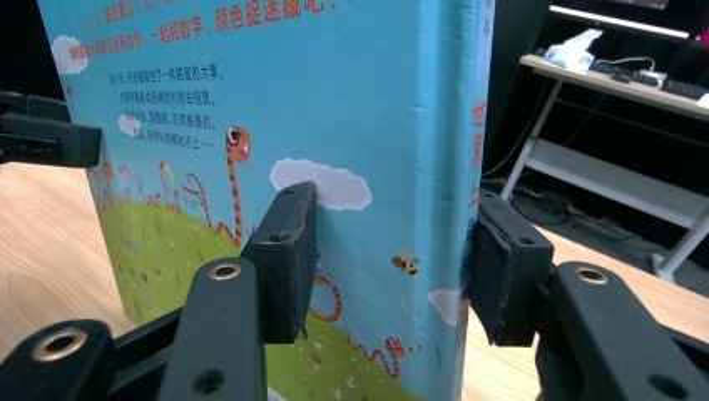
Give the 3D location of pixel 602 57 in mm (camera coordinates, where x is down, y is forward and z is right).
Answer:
(-614, 1551, 1074)

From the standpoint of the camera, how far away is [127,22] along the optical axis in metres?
0.146

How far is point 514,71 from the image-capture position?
145.5 cm

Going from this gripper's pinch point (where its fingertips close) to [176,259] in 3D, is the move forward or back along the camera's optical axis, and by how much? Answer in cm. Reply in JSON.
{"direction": "forward", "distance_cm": 7.7}

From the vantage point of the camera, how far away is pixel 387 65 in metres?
0.073

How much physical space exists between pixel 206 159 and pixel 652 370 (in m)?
0.134

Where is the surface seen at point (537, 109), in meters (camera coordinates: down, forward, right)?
(-0.430, 1.710, 0.871)

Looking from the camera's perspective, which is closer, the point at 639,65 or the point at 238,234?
the point at 238,234

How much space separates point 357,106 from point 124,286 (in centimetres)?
26.3

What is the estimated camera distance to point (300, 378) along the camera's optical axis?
14.2 centimetres

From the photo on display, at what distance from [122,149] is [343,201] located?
0.159 metres

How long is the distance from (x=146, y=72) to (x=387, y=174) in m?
0.126

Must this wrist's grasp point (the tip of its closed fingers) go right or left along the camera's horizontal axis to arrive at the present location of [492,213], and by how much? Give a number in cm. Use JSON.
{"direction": "right", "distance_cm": 2.4}

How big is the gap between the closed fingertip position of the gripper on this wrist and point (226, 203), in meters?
0.061

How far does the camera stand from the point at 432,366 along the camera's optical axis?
0.292ft

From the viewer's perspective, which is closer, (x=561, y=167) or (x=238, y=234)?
(x=238, y=234)

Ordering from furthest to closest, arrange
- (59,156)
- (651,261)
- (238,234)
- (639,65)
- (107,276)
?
(651,261) > (639,65) > (107,276) > (59,156) > (238,234)

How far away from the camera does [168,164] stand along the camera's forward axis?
0.541 feet

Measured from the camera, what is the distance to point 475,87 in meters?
0.069

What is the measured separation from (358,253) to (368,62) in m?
0.045

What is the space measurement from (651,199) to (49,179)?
78.91 inches

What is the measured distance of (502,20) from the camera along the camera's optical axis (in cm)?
154.1

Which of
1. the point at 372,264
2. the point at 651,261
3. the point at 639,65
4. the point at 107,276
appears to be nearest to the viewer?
the point at 372,264

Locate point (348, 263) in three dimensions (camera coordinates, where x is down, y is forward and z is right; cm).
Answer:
(1.6, 9.5, -0.1)

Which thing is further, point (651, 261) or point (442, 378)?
point (651, 261)

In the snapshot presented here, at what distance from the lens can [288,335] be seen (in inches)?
2.95

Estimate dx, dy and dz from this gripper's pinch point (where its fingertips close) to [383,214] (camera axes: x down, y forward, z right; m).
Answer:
(-0.003, -0.029, -0.002)
